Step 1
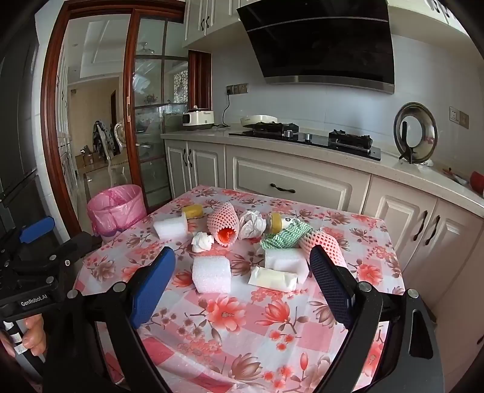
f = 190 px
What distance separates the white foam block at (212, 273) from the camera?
31.0 centimeters from the camera.
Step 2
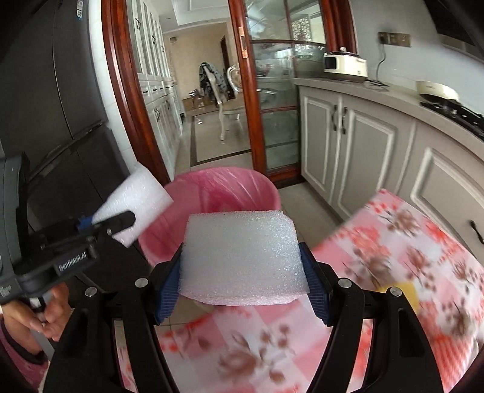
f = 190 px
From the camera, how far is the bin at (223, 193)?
Somewhere near 39.7 centimeters.
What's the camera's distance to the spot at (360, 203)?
Approximately 74.8 centimeters.
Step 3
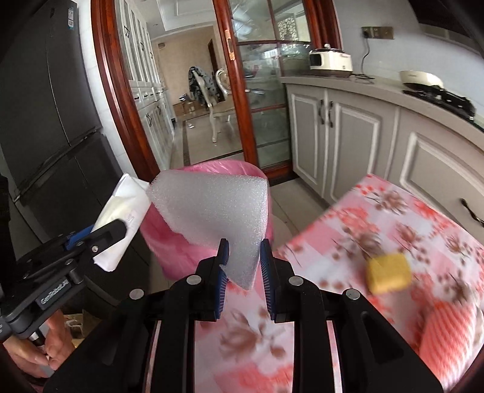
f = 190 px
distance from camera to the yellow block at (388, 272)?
Close to 17.2 centimeters.
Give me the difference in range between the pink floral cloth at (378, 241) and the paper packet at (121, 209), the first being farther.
10.2 centimeters behind.
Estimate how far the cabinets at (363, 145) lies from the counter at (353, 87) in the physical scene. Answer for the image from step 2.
Close to 23.9 centimeters.
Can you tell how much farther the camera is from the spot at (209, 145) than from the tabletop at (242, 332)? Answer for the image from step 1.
That's about 80.6 centimeters.
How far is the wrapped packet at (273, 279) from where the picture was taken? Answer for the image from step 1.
That's 33.8 centimeters.
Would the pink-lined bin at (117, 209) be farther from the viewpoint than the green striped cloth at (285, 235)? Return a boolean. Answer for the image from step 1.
True
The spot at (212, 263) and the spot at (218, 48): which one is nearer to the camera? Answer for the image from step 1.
The spot at (212, 263), by the look of it.
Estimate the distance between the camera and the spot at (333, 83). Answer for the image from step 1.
Around 87.8 centimeters.
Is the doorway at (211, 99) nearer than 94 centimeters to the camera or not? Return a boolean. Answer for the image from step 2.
False
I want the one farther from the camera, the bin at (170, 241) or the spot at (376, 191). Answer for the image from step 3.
My answer is the spot at (376, 191).
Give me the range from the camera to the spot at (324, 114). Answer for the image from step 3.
Somewhere near 76.8 centimeters.
